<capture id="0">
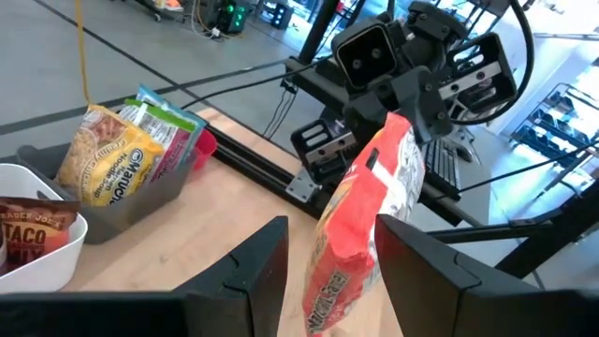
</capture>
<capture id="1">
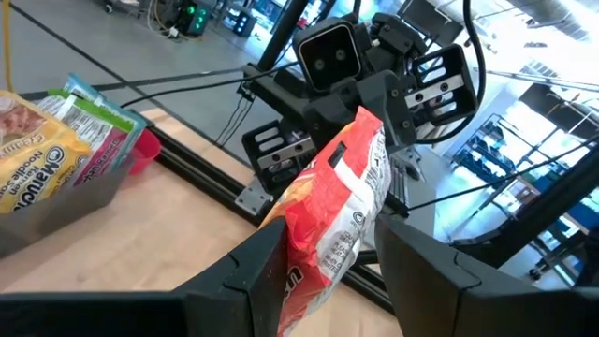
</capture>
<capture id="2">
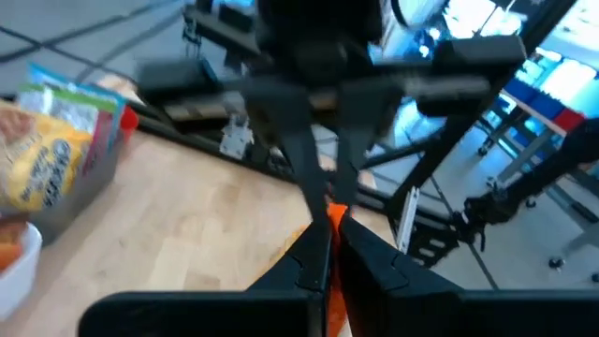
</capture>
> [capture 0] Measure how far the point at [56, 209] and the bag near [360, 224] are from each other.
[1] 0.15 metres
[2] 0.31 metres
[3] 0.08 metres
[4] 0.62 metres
2
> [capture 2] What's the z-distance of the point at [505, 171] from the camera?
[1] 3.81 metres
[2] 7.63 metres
1
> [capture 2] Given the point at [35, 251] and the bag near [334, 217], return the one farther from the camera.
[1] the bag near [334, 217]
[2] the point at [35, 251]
2
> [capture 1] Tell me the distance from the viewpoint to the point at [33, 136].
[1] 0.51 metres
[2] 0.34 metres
2
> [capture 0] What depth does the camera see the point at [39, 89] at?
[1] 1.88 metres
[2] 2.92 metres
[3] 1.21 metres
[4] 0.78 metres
1
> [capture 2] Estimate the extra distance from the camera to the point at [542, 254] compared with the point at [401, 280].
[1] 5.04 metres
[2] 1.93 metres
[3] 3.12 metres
3
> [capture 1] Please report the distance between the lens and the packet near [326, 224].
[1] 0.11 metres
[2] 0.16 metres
1
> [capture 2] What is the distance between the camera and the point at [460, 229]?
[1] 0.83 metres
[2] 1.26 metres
1
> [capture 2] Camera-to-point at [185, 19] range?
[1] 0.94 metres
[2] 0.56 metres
1
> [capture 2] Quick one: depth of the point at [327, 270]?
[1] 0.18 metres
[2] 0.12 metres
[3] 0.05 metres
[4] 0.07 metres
4
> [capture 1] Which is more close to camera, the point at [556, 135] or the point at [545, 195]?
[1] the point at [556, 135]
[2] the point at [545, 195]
2
